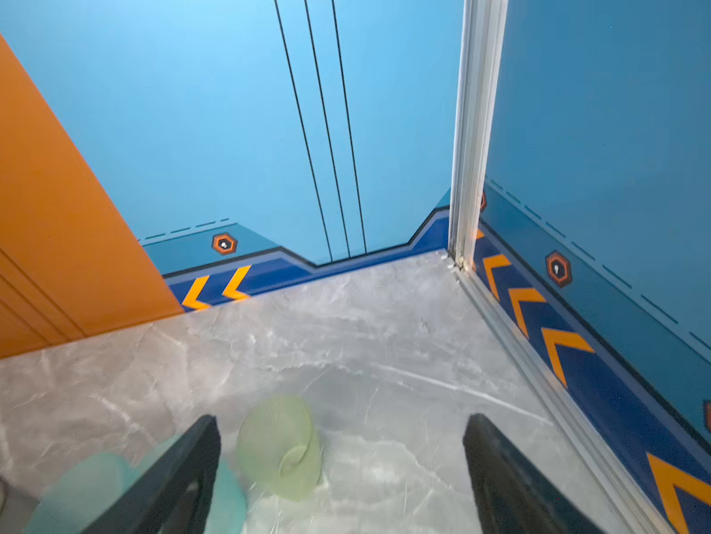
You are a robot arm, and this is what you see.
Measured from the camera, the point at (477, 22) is 15.9 inches away.
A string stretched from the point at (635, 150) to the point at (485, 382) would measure 11.5 inches.
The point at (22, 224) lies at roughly 17.9 inches from the camera.
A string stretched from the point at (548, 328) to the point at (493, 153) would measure 10.4 inches.
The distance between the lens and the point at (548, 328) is 17.7 inches.
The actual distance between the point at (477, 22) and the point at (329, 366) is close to 19.7 inches.
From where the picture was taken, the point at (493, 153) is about 19.0 inches away.
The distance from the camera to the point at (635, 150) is 10.9 inches.
